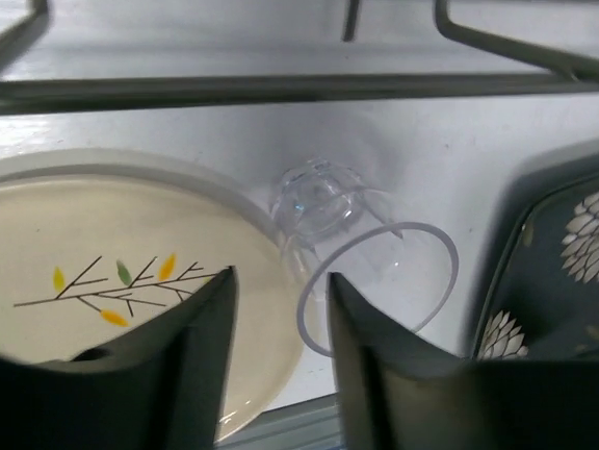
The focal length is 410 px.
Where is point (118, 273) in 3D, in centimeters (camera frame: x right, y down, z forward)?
(-8.1, 2.1, 17.9)

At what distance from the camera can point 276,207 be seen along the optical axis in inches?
7.59

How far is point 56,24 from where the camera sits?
0.424ft

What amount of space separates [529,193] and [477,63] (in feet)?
0.34

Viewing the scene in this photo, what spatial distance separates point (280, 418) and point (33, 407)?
28.7 cm

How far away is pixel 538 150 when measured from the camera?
232mm

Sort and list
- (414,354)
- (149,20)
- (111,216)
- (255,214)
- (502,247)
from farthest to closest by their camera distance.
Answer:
(502,247), (255,214), (111,216), (149,20), (414,354)

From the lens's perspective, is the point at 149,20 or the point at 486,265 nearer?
the point at 149,20

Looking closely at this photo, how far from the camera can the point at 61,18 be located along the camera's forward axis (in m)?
0.13

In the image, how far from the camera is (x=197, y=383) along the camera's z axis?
0.09 meters

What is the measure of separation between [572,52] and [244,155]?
0.557 feet

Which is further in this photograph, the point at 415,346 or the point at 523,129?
the point at 523,129

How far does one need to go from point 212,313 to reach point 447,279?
0.20 m

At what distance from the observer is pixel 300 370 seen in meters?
0.27

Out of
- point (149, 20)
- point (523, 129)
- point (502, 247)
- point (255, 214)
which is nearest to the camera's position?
point (149, 20)

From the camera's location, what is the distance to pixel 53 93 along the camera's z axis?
139 millimetres

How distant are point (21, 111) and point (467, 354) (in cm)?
34.2

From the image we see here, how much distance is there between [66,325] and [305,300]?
0.12 m

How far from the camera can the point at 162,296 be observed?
194 millimetres

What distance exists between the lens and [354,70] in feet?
0.56

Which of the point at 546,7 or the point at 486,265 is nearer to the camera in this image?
the point at 546,7

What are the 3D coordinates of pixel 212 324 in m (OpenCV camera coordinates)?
(-0.023, 0.026, 0.106)

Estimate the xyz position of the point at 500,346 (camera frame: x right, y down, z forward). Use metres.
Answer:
(0.161, 0.097, 0.323)
